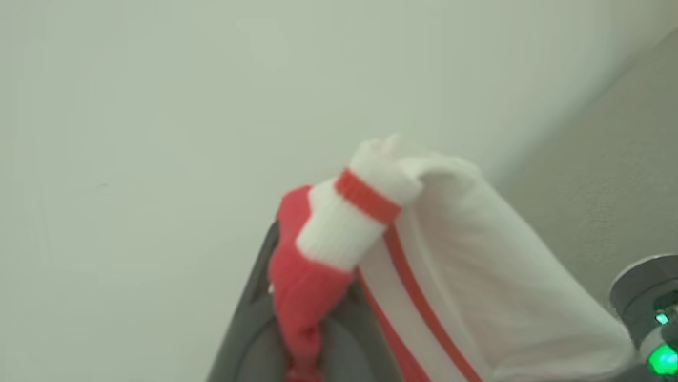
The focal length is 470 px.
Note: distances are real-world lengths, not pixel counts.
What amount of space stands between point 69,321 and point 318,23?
42.1cm

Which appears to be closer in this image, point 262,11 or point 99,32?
point 99,32

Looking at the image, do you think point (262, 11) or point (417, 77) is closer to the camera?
point (262, 11)

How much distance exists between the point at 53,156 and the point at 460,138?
22.97 inches

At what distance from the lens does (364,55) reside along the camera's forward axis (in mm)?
613

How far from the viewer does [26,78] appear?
37.5 centimetres

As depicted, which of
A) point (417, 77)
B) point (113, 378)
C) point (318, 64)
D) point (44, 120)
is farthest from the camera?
point (417, 77)

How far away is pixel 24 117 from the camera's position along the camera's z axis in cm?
38.0

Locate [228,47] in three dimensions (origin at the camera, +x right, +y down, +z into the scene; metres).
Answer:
(-0.119, -0.155, 0.489)

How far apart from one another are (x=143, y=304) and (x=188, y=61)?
25.5 cm

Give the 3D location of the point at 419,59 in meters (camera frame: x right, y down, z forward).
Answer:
(0.115, -0.191, 0.678)

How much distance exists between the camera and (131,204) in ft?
1.48

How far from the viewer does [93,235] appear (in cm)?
43.4

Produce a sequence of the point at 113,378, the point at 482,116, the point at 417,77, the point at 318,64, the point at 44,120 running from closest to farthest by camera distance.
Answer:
the point at 44,120, the point at 113,378, the point at 318,64, the point at 417,77, the point at 482,116

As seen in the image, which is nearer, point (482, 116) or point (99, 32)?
point (99, 32)

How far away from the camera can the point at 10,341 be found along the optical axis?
40.2 cm

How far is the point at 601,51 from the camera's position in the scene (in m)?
1.02

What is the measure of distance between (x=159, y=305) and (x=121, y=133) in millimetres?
185

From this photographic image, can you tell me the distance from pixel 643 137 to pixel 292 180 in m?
0.54

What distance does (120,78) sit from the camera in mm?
426

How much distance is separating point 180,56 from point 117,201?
0.16 meters

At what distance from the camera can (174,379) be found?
0.51m

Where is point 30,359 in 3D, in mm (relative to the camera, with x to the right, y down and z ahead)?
(-285, 156, 414)
